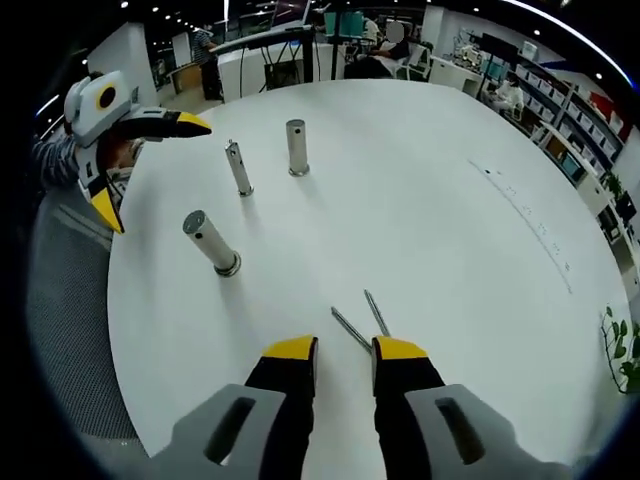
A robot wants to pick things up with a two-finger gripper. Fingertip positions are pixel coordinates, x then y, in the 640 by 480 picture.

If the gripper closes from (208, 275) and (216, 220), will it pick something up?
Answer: Yes

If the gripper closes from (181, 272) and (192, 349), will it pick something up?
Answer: No

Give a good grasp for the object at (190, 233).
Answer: [[186, 258], [239, 234]]

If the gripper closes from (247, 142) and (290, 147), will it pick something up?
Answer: No

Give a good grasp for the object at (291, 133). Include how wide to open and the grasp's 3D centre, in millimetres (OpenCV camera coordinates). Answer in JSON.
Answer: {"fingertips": [[274, 142], [322, 151]], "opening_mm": 60, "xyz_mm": [-38, -106, 211]}

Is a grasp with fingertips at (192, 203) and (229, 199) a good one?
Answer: No

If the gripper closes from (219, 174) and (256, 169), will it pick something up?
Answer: Yes

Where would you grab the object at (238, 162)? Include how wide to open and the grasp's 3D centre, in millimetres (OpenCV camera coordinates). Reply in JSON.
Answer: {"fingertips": [[223, 163], [256, 175]], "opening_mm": 53, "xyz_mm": [-96, -76, 192]}

